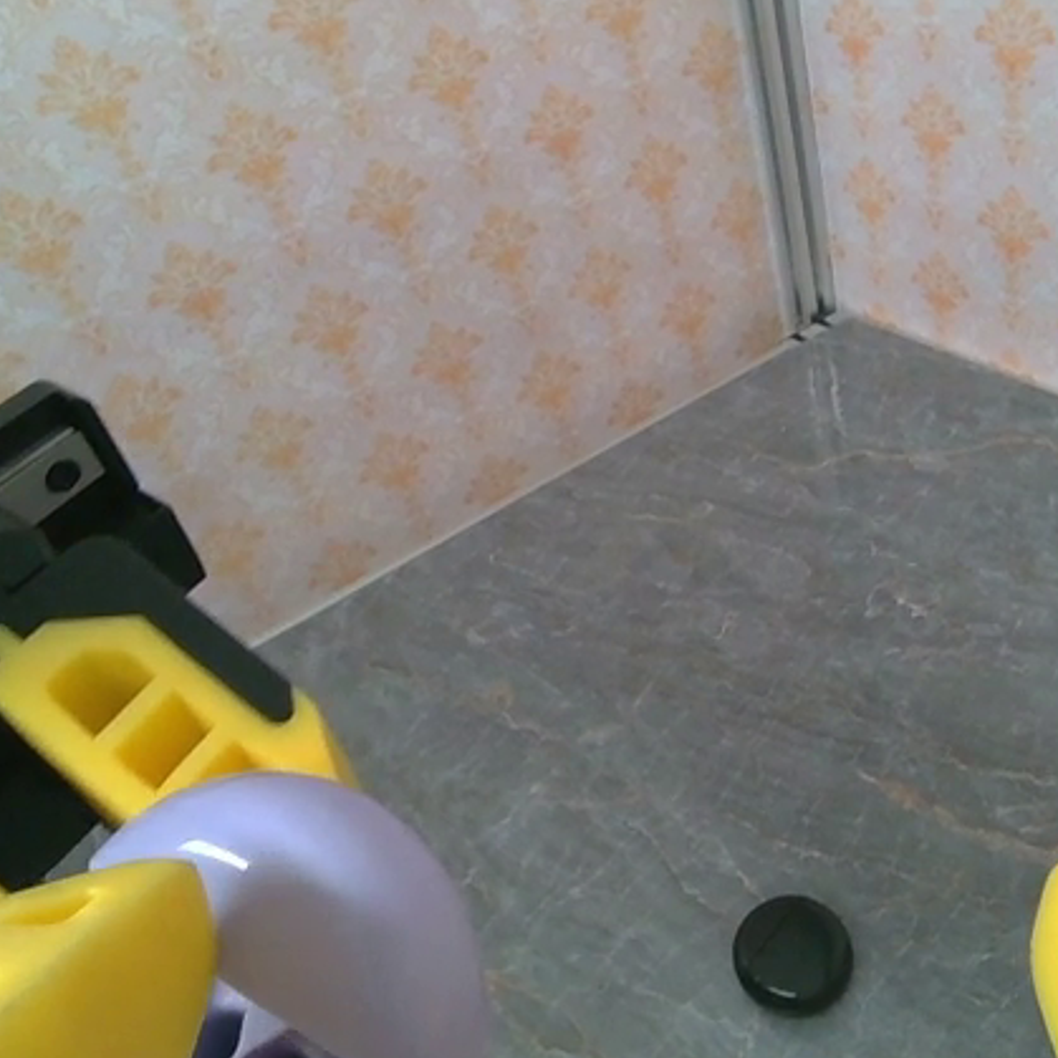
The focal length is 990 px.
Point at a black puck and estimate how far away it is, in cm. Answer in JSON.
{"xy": [794, 948], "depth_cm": 40.2}
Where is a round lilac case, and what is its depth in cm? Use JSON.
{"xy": [344, 1031], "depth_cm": 9.6}
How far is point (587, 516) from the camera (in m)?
0.713
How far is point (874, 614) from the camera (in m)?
0.563
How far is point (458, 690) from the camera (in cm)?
60.1
